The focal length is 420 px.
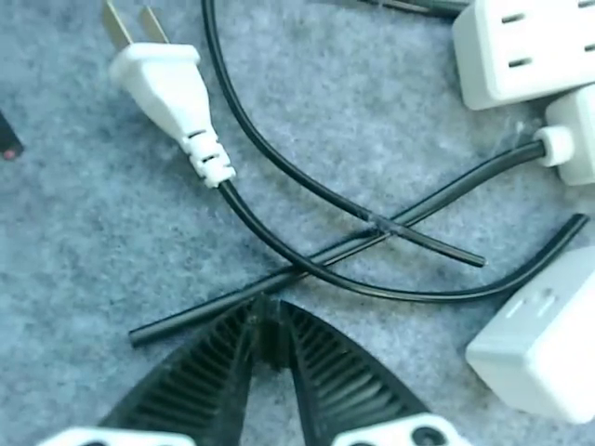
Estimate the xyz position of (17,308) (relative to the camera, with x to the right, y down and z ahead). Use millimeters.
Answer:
(-77, 22, 111)

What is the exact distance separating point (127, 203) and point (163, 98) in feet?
0.103

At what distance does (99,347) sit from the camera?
0.369 ft

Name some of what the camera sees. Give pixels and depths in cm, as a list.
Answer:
- loose white plug [173,87]: 10.7 cm

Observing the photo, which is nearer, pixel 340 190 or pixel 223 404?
pixel 223 404

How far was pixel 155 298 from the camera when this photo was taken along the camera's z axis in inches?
4.54

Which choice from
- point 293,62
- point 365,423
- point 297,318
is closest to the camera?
point 365,423

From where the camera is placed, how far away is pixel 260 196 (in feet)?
0.401

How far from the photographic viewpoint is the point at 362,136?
12.7cm

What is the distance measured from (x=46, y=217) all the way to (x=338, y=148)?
84 mm

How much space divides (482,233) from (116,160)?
109 mm

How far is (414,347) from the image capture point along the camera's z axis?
12.2cm

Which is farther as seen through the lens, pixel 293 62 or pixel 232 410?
pixel 293 62

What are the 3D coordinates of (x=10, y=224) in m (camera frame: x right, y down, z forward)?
(-0.080, 0.000, 0.113)

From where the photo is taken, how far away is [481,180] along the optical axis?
126 mm

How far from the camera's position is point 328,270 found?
11.6cm

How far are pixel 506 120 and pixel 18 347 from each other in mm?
155

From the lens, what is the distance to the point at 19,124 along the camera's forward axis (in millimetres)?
116
